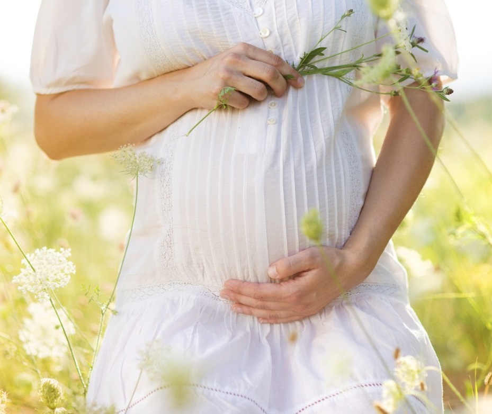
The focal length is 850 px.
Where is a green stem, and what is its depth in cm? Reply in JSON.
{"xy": [114, 287], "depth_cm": 103.1}
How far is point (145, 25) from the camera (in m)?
1.082
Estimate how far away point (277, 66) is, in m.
1.019
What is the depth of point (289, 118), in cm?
102.9
